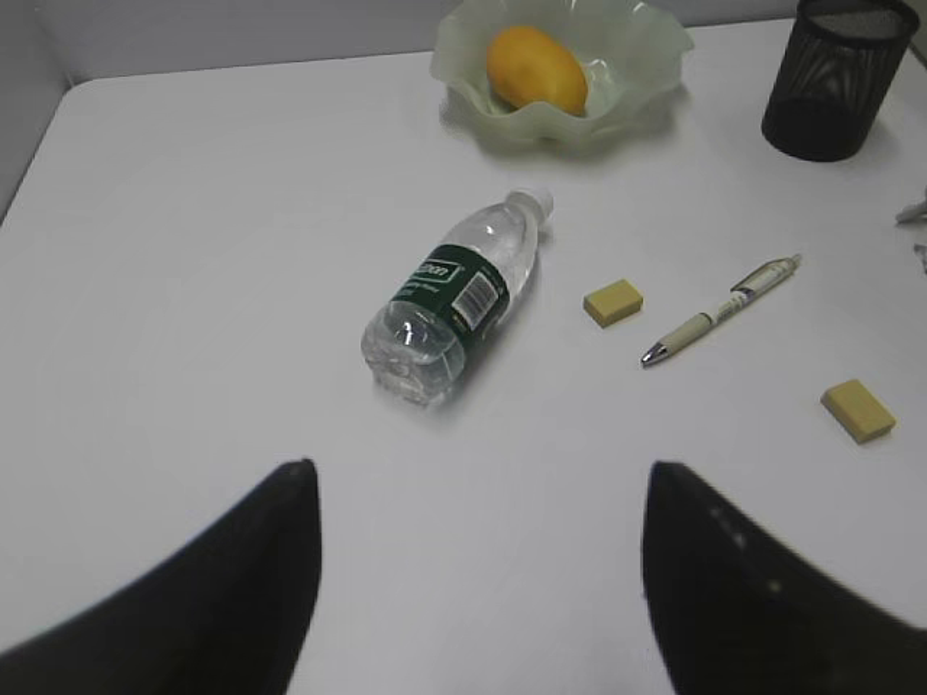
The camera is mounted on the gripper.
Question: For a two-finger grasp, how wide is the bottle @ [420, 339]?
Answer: Approximately 5.6 centimeters.

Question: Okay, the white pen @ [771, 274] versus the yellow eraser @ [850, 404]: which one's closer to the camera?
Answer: The yellow eraser, by the look of it.

